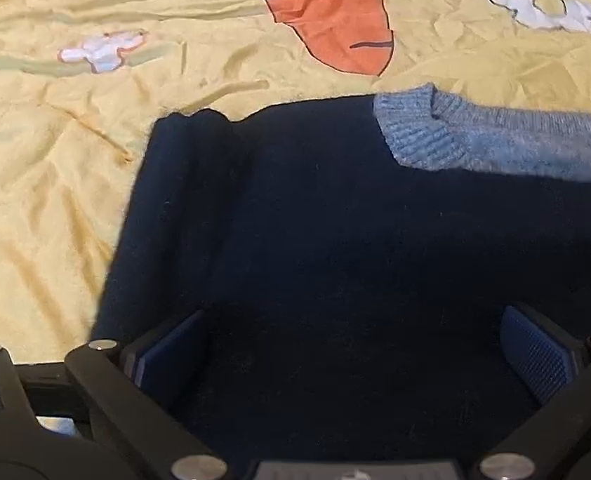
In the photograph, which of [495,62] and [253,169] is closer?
[253,169]

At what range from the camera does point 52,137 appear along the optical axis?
9.58 inches

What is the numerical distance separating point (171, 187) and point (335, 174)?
0.065 m

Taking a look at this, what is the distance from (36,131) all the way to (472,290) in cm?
22.4

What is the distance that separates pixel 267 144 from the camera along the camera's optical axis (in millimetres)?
225

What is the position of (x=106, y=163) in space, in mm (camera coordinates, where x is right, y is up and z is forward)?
(-87, 33, 228)

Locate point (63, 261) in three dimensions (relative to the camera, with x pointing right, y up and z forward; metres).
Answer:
(-0.088, -0.010, 0.185)

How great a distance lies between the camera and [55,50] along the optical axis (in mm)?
329

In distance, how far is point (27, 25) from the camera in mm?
377

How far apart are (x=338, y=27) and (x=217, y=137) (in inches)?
6.47

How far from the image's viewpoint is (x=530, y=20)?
1.162 feet

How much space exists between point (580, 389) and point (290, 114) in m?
0.194

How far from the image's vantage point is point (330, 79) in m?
0.280

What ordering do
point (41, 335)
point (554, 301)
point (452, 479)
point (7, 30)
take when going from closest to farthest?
1. point (452, 479)
2. point (554, 301)
3. point (41, 335)
4. point (7, 30)

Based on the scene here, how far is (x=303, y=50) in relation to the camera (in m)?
0.307

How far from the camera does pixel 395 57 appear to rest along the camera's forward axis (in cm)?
30.0

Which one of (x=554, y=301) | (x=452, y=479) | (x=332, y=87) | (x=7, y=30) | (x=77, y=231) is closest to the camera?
(x=452, y=479)

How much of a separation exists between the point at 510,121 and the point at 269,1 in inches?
8.61

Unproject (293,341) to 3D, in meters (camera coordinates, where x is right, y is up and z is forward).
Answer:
(-0.001, -0.028, 0.141)

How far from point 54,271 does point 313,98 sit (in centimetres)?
15.5

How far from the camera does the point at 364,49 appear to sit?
307mm

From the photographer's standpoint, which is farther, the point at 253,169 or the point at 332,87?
the point at 332,87
